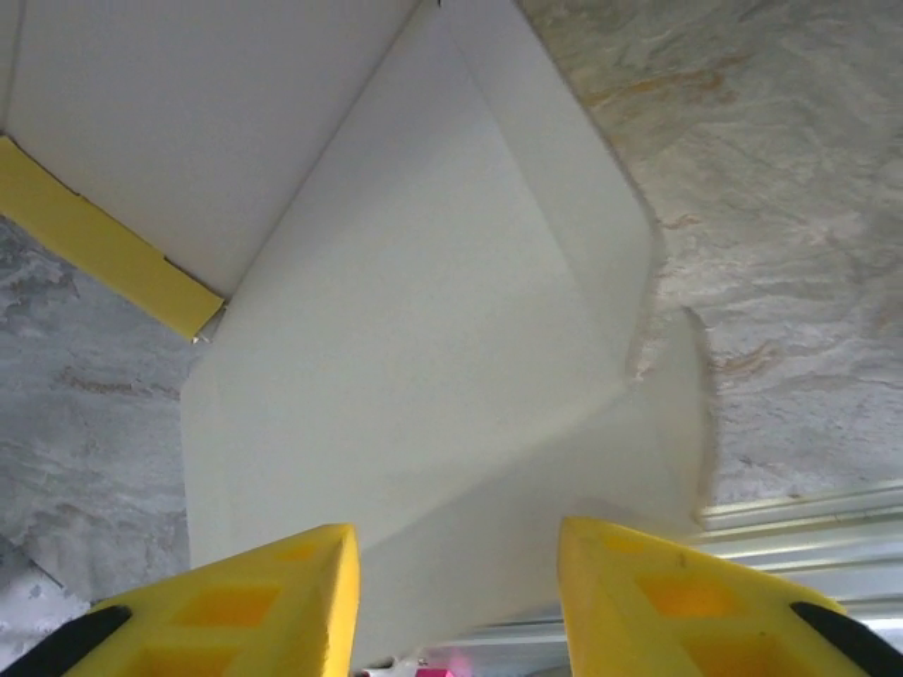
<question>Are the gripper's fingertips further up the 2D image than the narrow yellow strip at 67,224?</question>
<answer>No</answer>
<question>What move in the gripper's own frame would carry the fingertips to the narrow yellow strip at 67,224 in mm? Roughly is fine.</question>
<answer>Left 198 mm; up 6 mm; forward 208 mm</answer>
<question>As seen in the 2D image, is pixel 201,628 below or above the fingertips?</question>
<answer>Below</answer>
